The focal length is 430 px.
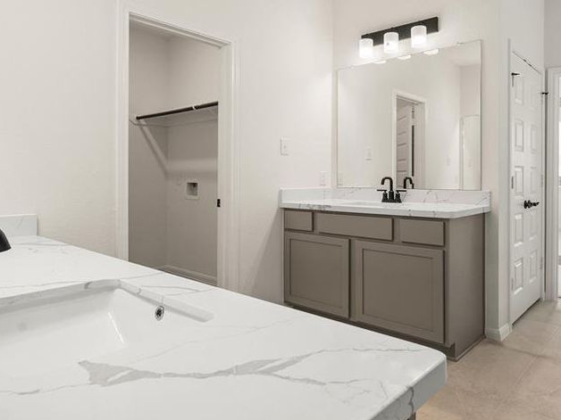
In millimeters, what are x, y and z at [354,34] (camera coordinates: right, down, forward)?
(596, -1409, 3353)

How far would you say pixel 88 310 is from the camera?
3.63ft

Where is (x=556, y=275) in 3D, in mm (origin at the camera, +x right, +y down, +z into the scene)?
(2318, 557, 3367)

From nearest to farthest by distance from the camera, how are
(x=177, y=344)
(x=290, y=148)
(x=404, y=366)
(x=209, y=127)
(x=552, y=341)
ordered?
(x=404, y=366) → (x=177, y=344) → (x=552, y=341) → (x=290, y=148) → (x=209, y=127)

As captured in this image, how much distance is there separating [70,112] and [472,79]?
2.33 metres

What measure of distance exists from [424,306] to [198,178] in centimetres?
250

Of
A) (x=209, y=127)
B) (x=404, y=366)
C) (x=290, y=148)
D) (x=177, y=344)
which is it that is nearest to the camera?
(x=404, y=366)

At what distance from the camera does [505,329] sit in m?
2.64

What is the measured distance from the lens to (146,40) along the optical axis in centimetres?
433

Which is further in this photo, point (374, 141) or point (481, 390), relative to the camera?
point (374, 141)

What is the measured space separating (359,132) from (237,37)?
1.17 m

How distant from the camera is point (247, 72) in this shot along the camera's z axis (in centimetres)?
289

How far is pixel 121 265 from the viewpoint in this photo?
130 centimetres

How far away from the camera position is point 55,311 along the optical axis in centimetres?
108

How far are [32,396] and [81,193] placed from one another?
1.79m

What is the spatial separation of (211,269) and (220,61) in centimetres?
194

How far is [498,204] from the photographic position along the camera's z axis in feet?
8.43

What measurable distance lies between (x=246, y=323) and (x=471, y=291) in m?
2.15

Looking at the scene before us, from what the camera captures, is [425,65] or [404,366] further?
[425,65]

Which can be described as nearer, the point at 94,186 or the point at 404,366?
the point at 404,366

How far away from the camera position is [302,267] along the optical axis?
3113 millimetres

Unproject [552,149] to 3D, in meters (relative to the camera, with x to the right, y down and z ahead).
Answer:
(2.24, -0.50, 3.28)

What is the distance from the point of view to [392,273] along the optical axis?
8.37 ft
